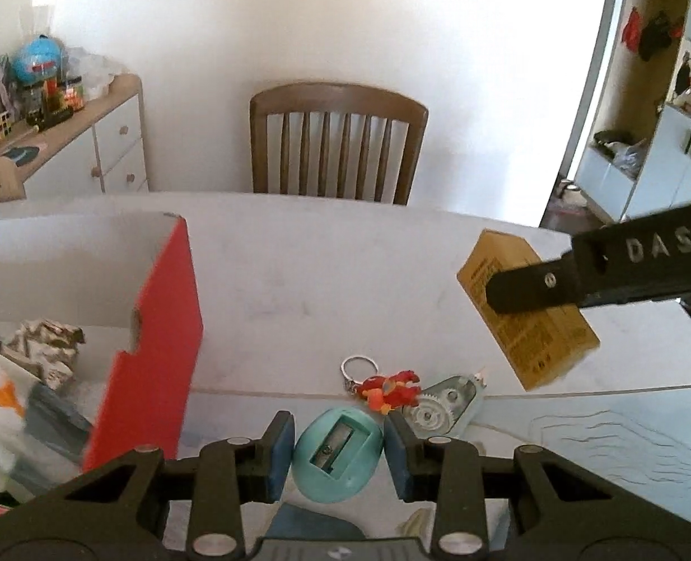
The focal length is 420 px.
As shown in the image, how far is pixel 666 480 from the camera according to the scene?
9.72 inches

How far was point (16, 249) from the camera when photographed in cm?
26.5

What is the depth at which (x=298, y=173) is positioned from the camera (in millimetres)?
1113

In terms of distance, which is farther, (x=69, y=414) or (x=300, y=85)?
(x=300, y=85)

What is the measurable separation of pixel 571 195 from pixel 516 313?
9.540 ft

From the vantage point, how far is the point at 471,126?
113.5 centimetres

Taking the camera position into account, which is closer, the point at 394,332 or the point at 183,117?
the point at 394,332

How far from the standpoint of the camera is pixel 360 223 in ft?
1.604

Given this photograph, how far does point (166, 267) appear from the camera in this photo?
23.4cm

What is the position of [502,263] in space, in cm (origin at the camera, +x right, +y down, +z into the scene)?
(7.4, -0.9, 18.9)

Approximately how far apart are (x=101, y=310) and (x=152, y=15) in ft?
3.133

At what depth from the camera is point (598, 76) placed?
2272 millimetres

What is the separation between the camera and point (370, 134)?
3.529 feet

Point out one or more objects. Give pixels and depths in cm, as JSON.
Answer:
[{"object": "plain white wall", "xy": [343, 21], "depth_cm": 93.0}, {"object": "cluttered white sideboard", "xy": [80, 144], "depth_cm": 69.1}, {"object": "brown slat-backed wooden chair", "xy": [339, 99], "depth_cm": 99.2}]

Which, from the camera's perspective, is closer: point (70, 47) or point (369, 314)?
point (369, 314)

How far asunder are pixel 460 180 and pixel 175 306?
1136mm

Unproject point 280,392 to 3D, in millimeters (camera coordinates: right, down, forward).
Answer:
(-47, 81, 294)

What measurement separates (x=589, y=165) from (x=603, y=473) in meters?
2.928
